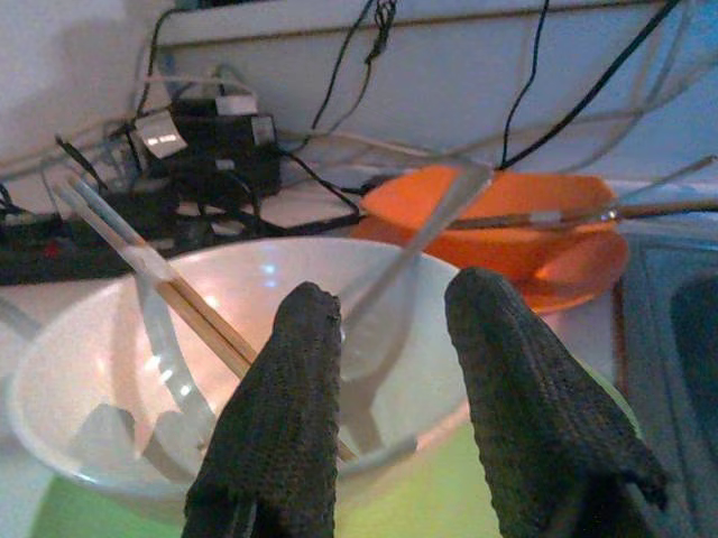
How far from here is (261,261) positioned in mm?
223

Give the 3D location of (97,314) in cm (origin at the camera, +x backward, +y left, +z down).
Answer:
(-17.6, 10.4, 1.8)

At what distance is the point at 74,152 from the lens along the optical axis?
55.9cm

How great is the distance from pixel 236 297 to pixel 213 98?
490 millimetres

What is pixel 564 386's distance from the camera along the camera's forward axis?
6.4cm

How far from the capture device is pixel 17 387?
13.3 cm

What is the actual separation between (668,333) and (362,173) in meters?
0.379

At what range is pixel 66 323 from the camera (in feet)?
0.542

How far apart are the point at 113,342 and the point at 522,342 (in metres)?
0.165

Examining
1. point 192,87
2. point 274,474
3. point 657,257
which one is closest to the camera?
point 274,474

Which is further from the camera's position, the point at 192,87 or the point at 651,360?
the point at 192,87

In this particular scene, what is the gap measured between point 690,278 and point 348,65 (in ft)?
1.340

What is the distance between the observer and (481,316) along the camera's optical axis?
8.2cm

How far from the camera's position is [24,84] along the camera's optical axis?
0.533m

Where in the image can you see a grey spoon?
(439,215)

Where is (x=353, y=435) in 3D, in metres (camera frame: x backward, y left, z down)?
(-0.191, 0.004, 0.070)

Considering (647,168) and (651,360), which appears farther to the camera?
(647,168)

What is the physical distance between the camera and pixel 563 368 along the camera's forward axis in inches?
2.64
